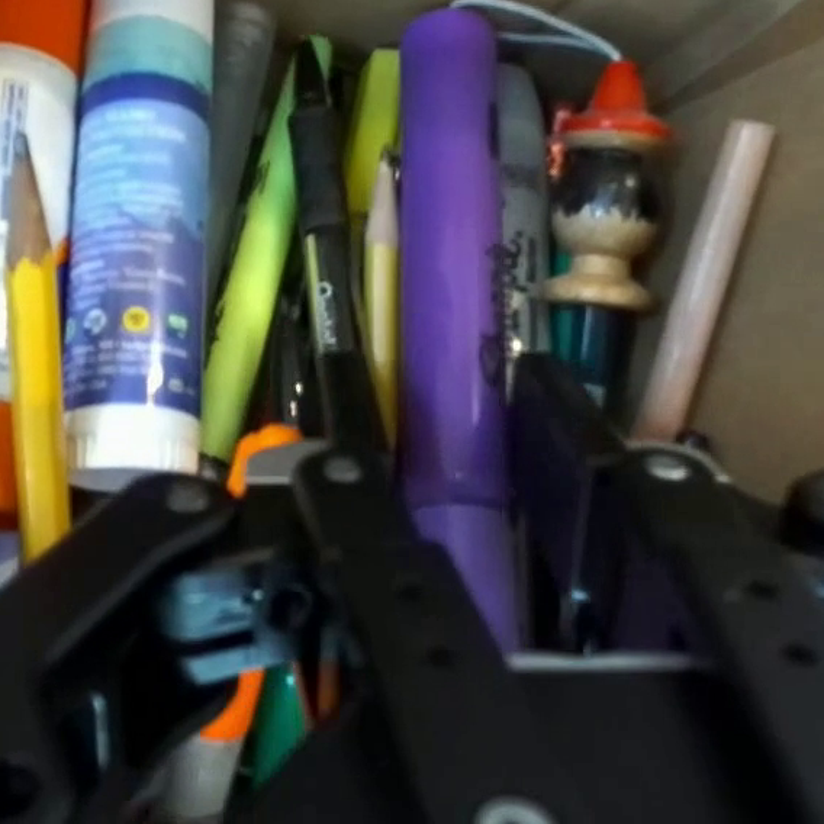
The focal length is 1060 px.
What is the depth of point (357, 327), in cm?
18.4
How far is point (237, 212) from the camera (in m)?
0.203
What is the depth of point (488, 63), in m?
0.196
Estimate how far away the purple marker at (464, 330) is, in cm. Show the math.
Real size ≈ 1.7 cm
Endpoints: (400, 334), (503, 328)
Size in pixels = sqrt((503 - 400)^2 + (334 - 328)^2) = 103 px
Distance from the camera = focal length * real size / size in pixels = 1060 * 1.7 / 103 = 17.5 cm
